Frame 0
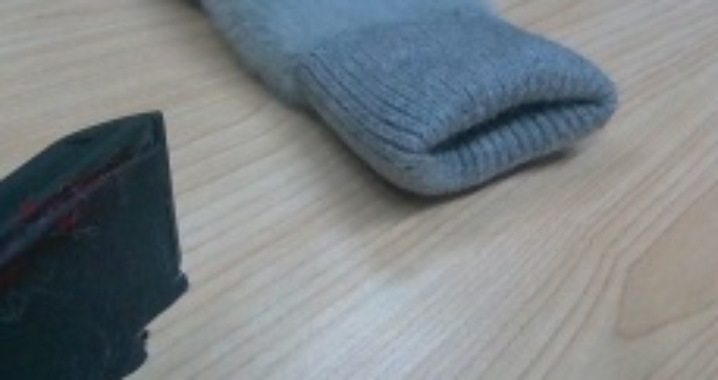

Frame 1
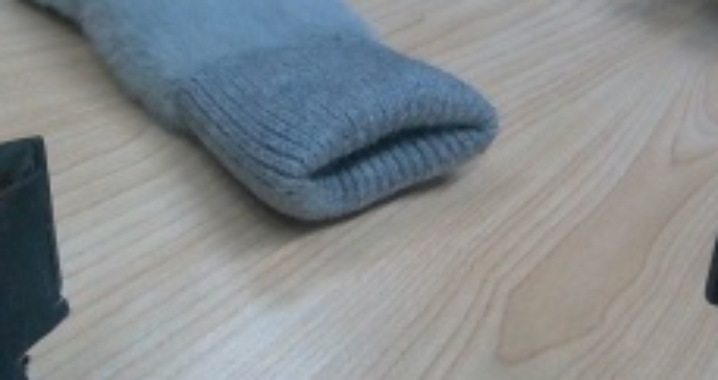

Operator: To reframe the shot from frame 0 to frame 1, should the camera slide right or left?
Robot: right
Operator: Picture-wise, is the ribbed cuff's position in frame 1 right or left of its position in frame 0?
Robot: left
